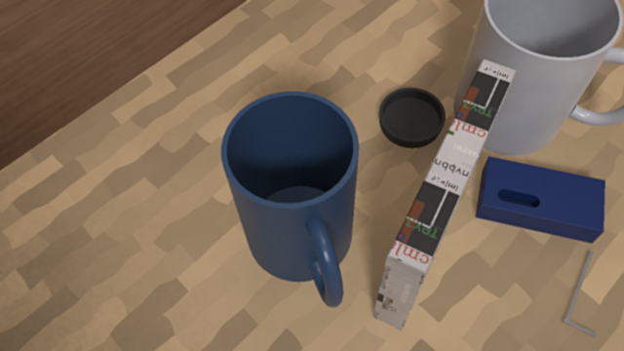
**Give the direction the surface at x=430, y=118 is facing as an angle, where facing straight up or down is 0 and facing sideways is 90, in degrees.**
0 deg

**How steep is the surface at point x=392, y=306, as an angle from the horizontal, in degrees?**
90 deg

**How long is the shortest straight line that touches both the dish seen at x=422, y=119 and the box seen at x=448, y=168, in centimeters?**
1.5 cm

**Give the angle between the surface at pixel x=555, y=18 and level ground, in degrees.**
90 deg

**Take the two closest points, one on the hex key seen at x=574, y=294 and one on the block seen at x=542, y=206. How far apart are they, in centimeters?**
0.7 cm

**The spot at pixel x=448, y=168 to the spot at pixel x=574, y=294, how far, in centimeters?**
14.8 cm

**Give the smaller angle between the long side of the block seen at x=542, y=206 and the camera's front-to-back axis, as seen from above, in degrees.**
72 deg

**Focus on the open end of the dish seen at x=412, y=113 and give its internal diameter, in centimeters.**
4.5 cm

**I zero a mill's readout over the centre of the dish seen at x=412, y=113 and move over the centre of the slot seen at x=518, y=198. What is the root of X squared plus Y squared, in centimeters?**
10.0 cm

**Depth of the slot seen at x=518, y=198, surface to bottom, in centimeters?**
1.2 cm

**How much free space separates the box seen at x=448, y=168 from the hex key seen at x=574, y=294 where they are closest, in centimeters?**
8.8 cm

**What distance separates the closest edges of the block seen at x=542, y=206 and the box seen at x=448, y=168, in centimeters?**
0.6 cm

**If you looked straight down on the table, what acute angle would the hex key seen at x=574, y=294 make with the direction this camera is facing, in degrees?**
32 deg

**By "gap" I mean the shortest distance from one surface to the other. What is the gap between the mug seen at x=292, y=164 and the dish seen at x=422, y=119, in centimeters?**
6.2 cm

